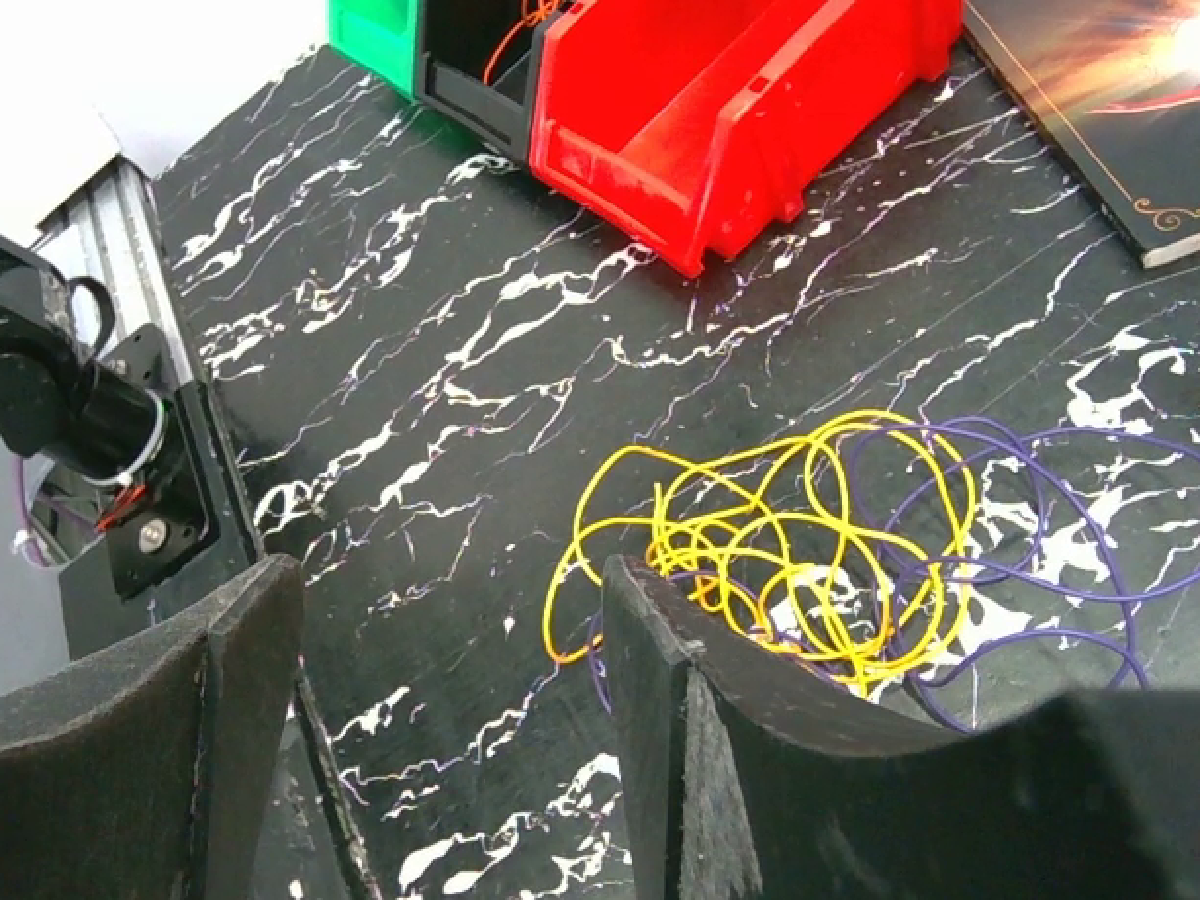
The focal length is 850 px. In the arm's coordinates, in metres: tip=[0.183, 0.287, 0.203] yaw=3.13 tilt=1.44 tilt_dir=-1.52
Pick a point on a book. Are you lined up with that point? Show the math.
Book: at (1161, 83)
Going straight down, the gripper lands at: (710, 778)
Offset right in the picture ≈ 0.211 m
Offset up in the picture ≈ 0.227 m
Picture right, in the arm's axes = (cos(yaw), sin(yaw)) = (cos(3.13), sin(3.13)) = (-1.000, 0.012)
Picture up, in the arm's axes = (-sin(yaw), cos(yaw)) = (-0.012, -1.000)
Move = offset right × picture right + offset up × picture up = 0.211 × (-1.000, 0.012) + 0.227 × (-0.012, -1.000) = (-0.214, -0.224) m
Target = tip + move = (0.183, 0.287) + (-0.214, -0.224) = (-0.031, 0.063) m
Length of the move = √((-0.214)² + (-0.224)²) = 0.310 m
Lined up (within 0.02 m)? 0.310 ≥ 0.02, so no
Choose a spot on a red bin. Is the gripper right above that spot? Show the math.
Red bin: at (780, 65)
Going straight down, the gripper lands at: (710, 778)
Offset right in the picture ≈ 0.082 m
Offset up in the picture ≈ 0.232 m
Picture right, in the arm's axes = (cos(yaw), sin(yaw)) = (cos(3.13), sin(3.13)) = (-1.000, 0.012)
Picture up, in the arm's axes = (-sin(yaw), cos(yaw)) = (-0.012, -1.000)
Move = offset right × picture right + offset up × picture up = 0.082 × (-1.000, 0.012) + 0.232 × (-0.012, -1.000) = (-0.085, -0.231) m
Target = tip + move = (0.183, 0.287) + (-0.085, -0.231) = (0.098, 0.056) m
Length of the move = √((-0.085)² + (-0.231)²) = 0.246 m
Lined up (within 0.02 m)? 0.246 ≥ 0.02, so no
